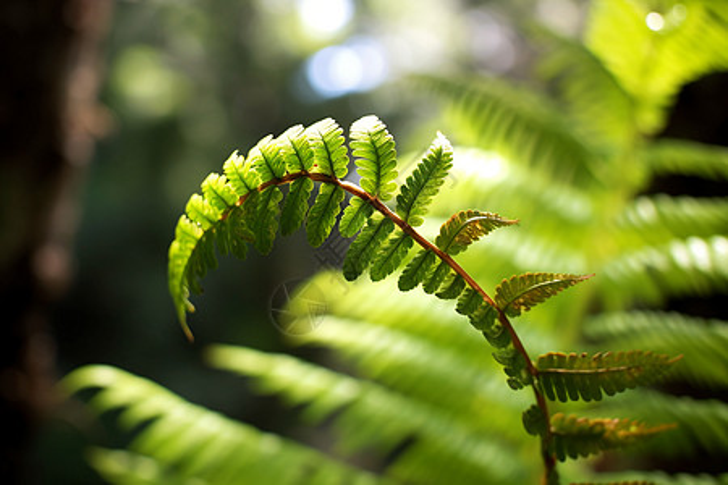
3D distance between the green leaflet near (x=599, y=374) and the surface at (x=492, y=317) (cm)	3.7
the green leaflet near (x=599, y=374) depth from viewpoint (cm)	24.7
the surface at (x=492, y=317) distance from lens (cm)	24.6
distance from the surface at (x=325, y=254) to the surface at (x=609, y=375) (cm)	10.2
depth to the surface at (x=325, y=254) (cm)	28.6
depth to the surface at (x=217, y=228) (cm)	25.6
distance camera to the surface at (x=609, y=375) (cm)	24.6
